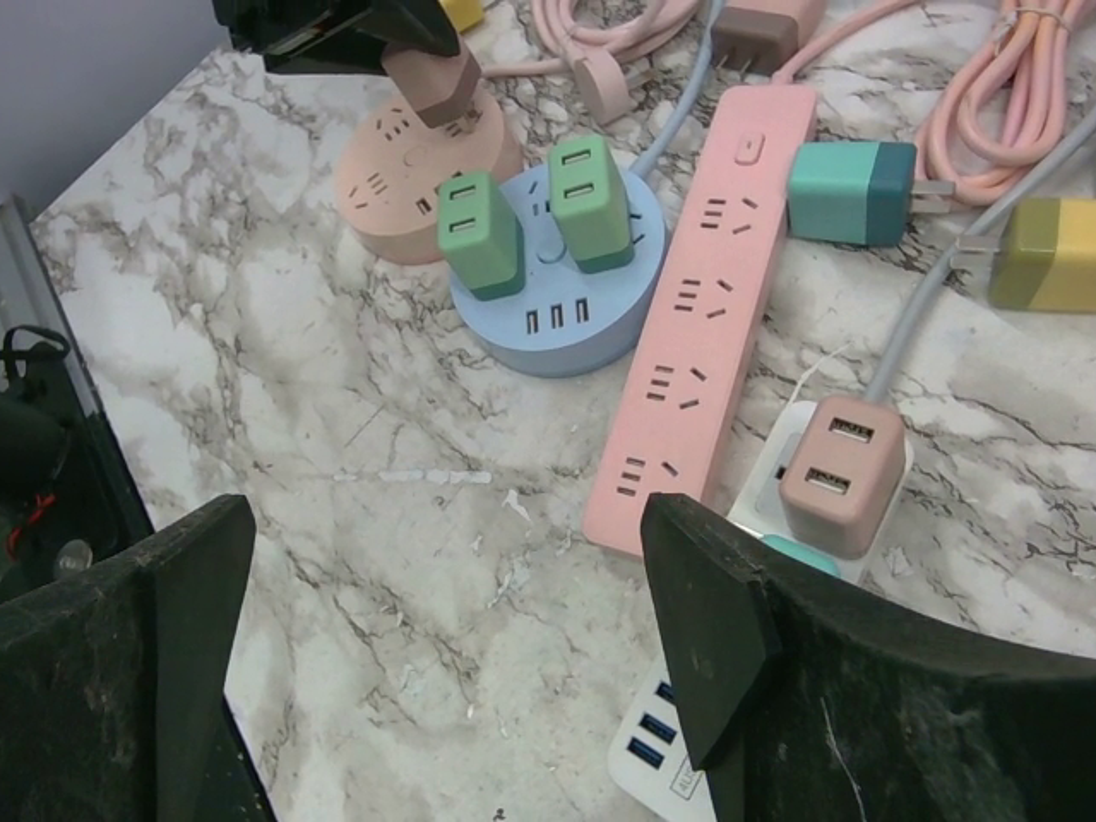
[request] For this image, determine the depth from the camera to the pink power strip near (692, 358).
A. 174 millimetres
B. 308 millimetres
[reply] B. 308 millimetres
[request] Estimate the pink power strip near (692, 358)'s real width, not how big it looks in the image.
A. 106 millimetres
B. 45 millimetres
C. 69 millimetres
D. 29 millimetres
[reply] B. 45 millimetres
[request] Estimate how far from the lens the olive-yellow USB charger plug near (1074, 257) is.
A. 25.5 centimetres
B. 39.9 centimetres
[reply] A. 25.5 centimetres
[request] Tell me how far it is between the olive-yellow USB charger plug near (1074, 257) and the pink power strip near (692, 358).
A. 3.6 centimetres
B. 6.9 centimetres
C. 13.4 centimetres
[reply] C. 13.4 centimetres
